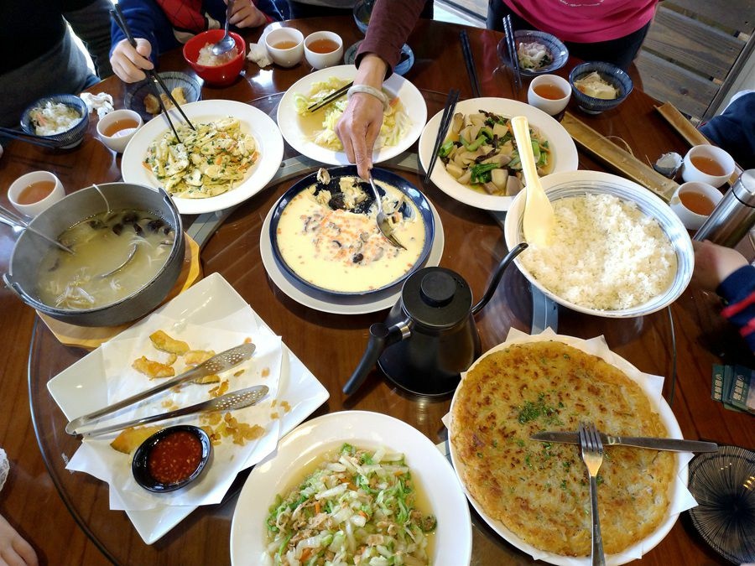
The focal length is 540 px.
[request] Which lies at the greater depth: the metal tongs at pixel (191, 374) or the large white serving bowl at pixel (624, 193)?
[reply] the large white serving bowl
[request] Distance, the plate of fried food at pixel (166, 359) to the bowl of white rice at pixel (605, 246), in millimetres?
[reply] about 598 mm
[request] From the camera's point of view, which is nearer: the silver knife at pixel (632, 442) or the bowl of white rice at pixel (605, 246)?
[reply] the silver knife
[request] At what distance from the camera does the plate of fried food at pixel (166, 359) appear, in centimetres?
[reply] about 65.9 cm
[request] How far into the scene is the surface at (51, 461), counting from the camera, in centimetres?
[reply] about 61.6 cm
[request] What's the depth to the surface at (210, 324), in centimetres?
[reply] about 68.5 cm
